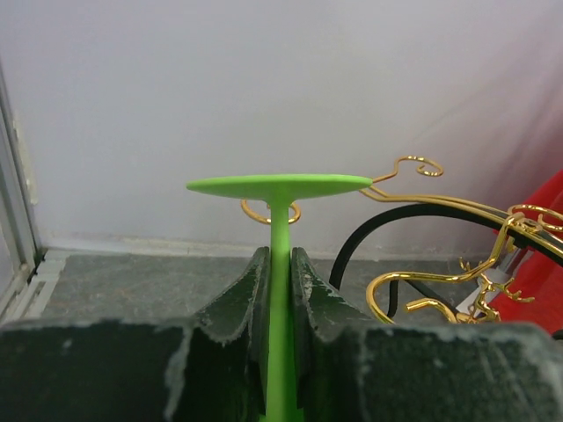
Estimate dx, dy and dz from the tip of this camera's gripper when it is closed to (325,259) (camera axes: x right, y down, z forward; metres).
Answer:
(0.073, 0.070, 0.472)

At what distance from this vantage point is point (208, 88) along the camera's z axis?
1.470 ft

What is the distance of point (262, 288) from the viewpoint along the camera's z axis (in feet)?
0.329

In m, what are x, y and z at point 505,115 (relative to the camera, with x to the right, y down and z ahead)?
(0.349, -0.152, 0.543)

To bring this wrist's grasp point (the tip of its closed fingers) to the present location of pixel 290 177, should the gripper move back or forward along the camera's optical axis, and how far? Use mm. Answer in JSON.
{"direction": "back", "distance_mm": 24}

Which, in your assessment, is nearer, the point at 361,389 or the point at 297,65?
the point at 361,389

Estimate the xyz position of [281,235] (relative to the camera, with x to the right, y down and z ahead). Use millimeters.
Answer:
(-2, 10, 138)

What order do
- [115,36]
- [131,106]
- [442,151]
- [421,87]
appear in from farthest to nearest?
1. [442,151]
2. [421,87]
3. [131,106]
4. [115,36]

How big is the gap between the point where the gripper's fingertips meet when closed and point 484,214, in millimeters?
159

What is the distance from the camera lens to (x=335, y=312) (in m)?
0.082

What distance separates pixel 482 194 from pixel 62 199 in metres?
0.698

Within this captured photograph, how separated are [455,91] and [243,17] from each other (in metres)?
0.321

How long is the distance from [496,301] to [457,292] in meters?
0.081

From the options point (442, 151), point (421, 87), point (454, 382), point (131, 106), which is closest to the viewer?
point (454, 382)

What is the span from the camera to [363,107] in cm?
49.3

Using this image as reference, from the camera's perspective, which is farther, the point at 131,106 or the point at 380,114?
the point at 380,114

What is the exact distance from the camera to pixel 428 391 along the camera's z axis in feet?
0.098

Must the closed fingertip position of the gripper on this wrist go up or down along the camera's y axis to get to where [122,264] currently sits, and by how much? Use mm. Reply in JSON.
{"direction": "down", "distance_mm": 63}

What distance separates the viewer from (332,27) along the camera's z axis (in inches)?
16.97

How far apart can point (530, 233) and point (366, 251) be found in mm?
432

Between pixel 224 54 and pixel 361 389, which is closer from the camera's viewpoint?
pixel 361 389

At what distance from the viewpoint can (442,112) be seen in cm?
51.9

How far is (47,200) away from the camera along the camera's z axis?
1.633ft

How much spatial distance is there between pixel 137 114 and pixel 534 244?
452 millimetres

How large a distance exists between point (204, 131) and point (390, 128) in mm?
274

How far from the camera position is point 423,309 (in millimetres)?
558

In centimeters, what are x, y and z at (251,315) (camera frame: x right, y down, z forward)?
(-0.8, 2.5, 8.0)
